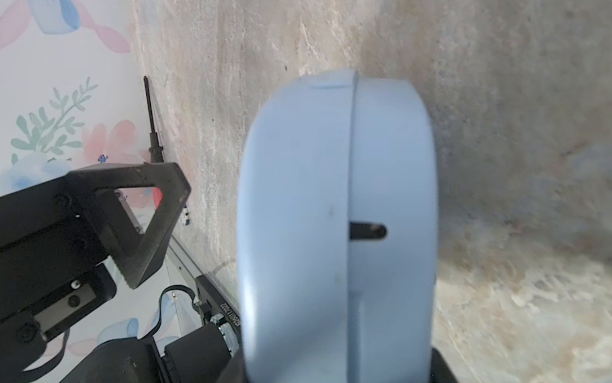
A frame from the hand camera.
Q1. How much distance separates the camera from the spot at pixel (351, 48), in cm? Just the number.
A1. 15.8

Q2. How far away does the spot at pixel (89, 77) sit from the point where this was shot, in cm? Just the number.
A2. 56.5

Q3. How distant is the spot at pixel (78, 91) from the spot at pixel (416, 204), in cm? Just the number.
A3. 61.1

Q4. For this photo, is the spot at pixel (78, 91) or the spot at pixel (416, 204) closer to the camera?
A4. spot at pixel (416, 204)

